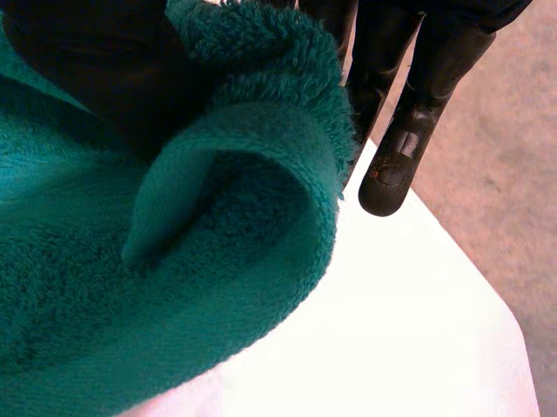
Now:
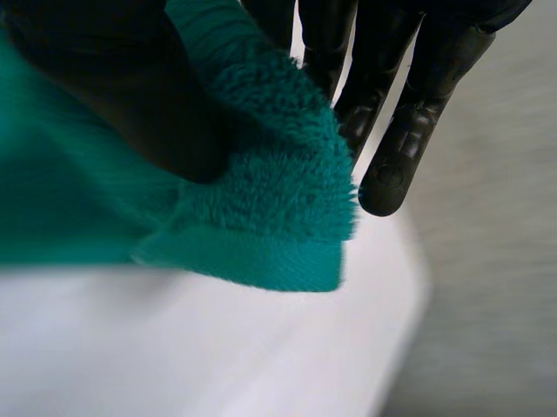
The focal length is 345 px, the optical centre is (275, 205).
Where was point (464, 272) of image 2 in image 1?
[554, 290]
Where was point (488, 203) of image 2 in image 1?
[552, 210]
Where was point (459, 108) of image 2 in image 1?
[484, 127]
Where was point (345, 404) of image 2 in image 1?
out of view
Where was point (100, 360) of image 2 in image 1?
out of view
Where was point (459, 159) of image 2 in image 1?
[502, 175]
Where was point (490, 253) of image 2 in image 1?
out of view
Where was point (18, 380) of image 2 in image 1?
out of view
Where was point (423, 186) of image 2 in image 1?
[473, 213]
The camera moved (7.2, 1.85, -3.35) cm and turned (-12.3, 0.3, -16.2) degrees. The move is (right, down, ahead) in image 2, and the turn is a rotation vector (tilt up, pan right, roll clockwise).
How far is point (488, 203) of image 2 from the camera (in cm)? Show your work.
In image 1: (552, 210)
Lens distortion: small
With the camera's turn undone = (552, 210) rotated by (12.3, -0.3, 16.2) degrees = (546, 213)
Shift in x = 546 - 488 = 58 px
Pixels from centre = 546 - 275 = 271 px
Depth = (focal length * move right - pixels from centre * move ahead) / shift = (345 * 7.2 - 271 * (-3.35)) / 58 = (2484 - (-907.85)) / 58 = 3391.85 / 58 = 58.5 cm
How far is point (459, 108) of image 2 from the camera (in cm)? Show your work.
In image 1: (484, 127)
Lens distortion: small
With the camera's turn undone = (484, 127) rotated by (12.3, -0.3, 16.2) degrees = (518, 112)
Shift in x = 518 - 459 = 59 px
Pixels from centre = 518 - 275 = 243 px
Depth = (focal length * move right - pixels from centre * move ahead) / shift = (345 * 7.2 - 243 * (-3.35)) / 59 = (2484 - (-814.05)) / 59 = 3298.05 / 59 = 55.9 cm
